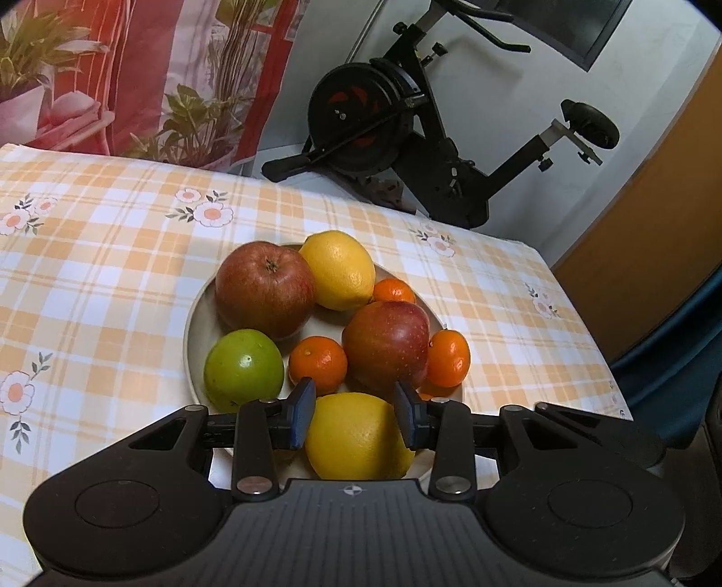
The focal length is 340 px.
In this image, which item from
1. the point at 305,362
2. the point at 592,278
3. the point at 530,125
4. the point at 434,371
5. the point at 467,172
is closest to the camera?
the point at 305,362

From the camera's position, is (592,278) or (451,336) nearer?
(451,336)

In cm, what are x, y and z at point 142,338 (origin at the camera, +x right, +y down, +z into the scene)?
(-13.9, 2.1, 19.1)

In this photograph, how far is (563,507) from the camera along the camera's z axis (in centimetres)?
4.6

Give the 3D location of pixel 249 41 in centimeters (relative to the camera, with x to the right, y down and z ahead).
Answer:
(-23.1, -59.1, 55.5)

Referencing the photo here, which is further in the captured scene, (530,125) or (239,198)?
(530,125)

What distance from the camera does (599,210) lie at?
101.0 centimetres

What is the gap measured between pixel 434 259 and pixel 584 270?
1.836 feet

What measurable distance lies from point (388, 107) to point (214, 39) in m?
0.712

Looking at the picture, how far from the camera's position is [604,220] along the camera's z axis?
604 millimetres

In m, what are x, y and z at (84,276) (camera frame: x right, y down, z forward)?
(-0.202, -0.022, 0.194)

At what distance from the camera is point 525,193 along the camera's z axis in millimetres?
1176

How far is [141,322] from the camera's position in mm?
198

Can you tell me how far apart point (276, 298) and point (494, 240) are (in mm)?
428

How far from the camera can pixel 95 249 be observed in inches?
8.33

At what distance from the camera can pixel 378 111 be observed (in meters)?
1.069

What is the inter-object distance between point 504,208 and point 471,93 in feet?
1.643

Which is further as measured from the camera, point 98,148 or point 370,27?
point 370,27

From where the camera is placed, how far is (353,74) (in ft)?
3.452

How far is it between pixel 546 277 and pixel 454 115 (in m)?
1.012

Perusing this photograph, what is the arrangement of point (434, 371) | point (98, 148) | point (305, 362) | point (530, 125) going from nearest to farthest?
1. point (305, 362)
2. point (434, 371)
3. point (98, 148)
4. point (530, 125)

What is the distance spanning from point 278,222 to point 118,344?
191mm

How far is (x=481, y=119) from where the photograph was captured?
1.130 meters
